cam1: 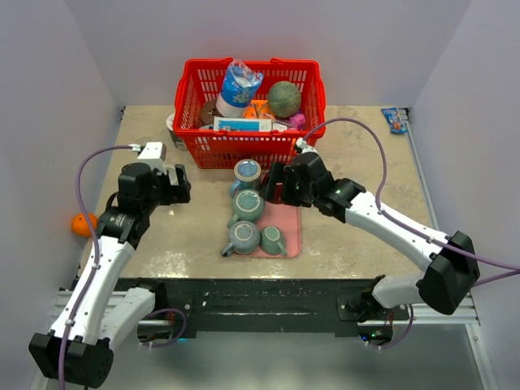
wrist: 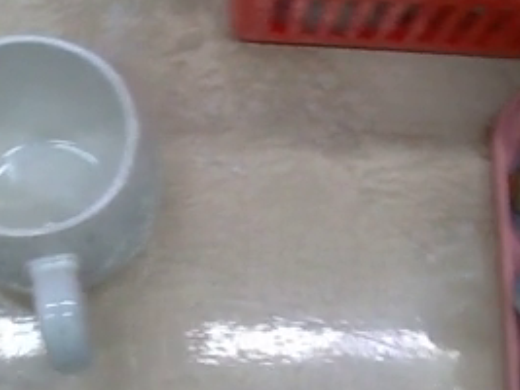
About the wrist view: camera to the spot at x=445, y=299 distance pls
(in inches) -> 14.4 inches.
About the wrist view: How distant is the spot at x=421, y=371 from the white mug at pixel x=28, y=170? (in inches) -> 8.1 inches.
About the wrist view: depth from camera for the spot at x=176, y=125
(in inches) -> 14.7 inches.
